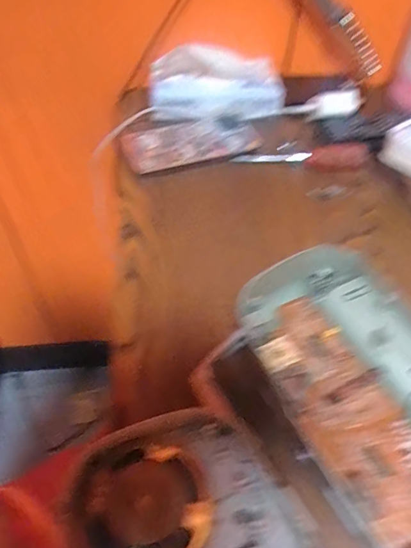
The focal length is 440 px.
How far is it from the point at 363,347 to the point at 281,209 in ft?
0.588

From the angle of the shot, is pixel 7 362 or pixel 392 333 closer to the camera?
pixel 392 333

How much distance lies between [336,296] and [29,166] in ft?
1.691

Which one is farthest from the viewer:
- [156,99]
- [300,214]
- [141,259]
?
[156,99]

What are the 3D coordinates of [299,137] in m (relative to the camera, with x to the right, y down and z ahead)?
(0.107, -0.156, 0.500)

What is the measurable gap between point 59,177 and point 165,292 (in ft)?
1.398

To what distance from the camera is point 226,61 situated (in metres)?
0.472

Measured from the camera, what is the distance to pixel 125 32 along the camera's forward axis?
542 mm

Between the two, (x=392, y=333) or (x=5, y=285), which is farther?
(x=5, y=285)

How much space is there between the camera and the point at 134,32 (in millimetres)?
556

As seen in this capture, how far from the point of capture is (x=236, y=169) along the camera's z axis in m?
0.467

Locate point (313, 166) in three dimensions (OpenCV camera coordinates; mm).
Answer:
(113, -113, 459)

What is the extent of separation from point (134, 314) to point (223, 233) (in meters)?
0.121

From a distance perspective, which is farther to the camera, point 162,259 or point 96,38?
point 96,38

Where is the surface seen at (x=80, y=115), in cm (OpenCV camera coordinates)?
(-17.8, -22.7, 62.6)

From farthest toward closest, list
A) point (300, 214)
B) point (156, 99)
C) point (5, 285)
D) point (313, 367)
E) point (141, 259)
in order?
point (5, 285)
point (156, 99)
point (300, 214)
point (141, 259)
point (313, 367)

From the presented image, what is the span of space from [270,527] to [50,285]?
82.4 cm

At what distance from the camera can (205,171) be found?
18.13 inches

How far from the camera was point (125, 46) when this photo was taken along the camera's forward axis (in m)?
0.568

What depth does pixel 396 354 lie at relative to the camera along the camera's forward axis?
300mm

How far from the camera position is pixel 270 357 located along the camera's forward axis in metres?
0.299

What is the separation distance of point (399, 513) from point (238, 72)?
43.8 centimetres

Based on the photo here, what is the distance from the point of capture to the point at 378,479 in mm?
262
